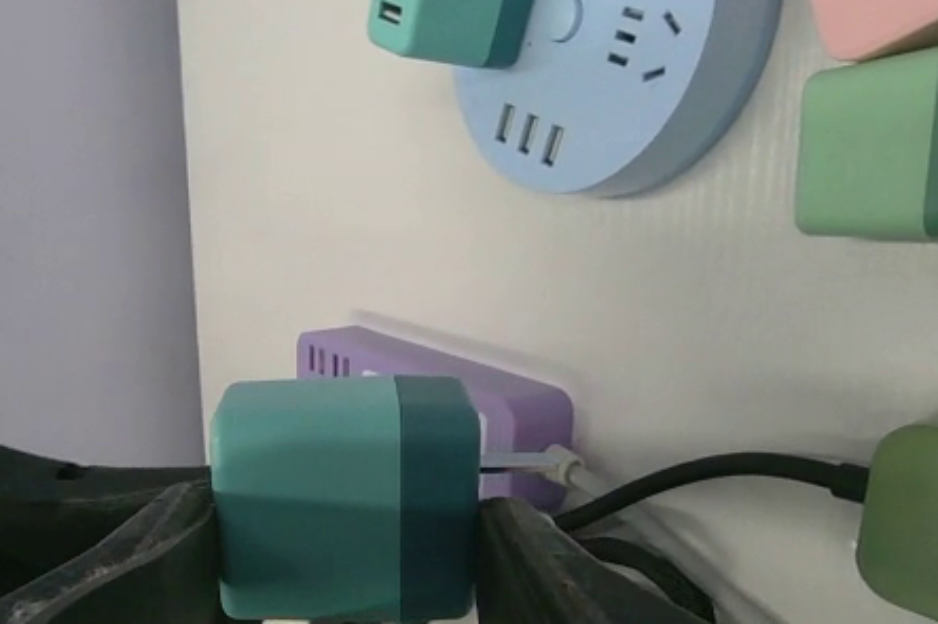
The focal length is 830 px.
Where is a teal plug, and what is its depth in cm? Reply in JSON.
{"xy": [316, 476], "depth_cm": 13.5}
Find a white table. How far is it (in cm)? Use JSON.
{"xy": [305, 180], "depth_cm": 45.4}
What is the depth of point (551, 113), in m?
0.265
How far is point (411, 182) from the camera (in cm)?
37.7
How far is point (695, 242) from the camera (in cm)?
26.1
